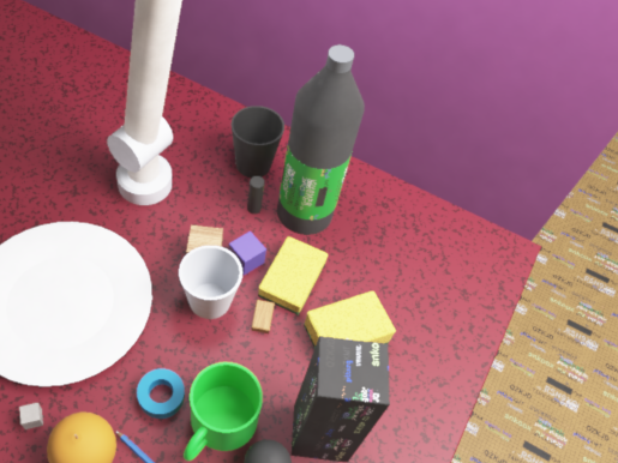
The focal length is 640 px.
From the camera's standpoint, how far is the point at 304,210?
934 mm

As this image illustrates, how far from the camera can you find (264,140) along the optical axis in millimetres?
1040

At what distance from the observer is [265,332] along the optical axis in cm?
87.7

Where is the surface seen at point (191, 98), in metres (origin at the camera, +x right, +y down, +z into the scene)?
(-0.209, -0.235, 1.116)

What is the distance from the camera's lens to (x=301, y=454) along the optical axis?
780 mm

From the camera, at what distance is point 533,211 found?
1.189 m

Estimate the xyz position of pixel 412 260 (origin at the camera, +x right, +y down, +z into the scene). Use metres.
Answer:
(0.152, 0.045, 0.985)

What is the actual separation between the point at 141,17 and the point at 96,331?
415mm

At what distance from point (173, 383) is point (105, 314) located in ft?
0.475

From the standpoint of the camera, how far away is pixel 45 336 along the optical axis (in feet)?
2.698

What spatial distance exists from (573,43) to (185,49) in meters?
0.729

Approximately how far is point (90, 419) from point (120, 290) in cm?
21.1

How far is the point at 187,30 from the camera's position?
1.266 m

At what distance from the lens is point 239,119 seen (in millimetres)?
994

